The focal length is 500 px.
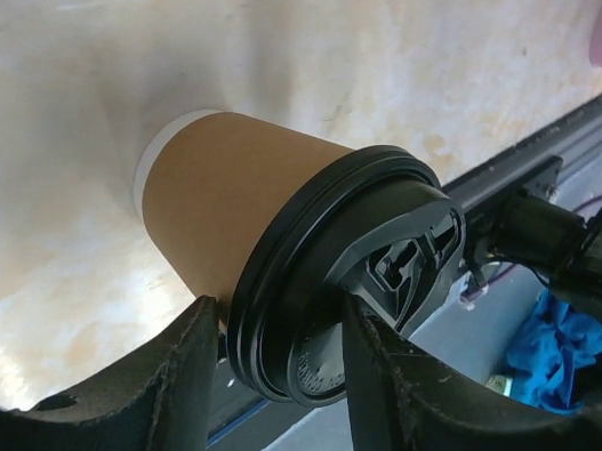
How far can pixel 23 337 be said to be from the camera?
0.187m

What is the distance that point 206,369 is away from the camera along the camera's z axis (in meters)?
0.117

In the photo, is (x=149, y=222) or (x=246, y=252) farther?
(x=149, y=222)

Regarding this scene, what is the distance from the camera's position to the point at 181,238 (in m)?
0.158

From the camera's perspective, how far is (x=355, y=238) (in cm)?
12.7

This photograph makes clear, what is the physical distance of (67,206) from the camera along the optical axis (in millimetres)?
176

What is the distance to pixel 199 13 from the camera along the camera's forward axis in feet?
0.584

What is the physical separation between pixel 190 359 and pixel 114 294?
0.420 ft

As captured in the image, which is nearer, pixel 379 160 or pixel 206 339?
pixel 206 339

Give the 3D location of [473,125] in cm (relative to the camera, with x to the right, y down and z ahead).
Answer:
(12.6, -7.4, 37.0)

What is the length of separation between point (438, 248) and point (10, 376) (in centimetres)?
17.2

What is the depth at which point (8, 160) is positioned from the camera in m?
0.154

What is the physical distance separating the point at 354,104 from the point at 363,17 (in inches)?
1.70

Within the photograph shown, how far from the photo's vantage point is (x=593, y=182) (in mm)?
689

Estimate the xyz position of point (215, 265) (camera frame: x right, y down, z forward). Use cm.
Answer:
(-2.5, 1.2, 14.1)

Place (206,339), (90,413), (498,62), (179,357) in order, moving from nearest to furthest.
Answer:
(90,413)
(179,357)
(206,339)
(498,62)

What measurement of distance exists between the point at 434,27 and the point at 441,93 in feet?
0.159

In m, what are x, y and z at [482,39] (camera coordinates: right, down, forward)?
(0.116, -0.119, 0.323)

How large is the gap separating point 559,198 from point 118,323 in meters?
0.558

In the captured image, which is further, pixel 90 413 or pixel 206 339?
pixel 206 339

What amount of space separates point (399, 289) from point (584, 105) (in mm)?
490

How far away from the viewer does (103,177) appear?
0.592 feet

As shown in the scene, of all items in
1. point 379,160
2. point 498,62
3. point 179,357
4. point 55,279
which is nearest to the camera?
point 179,357
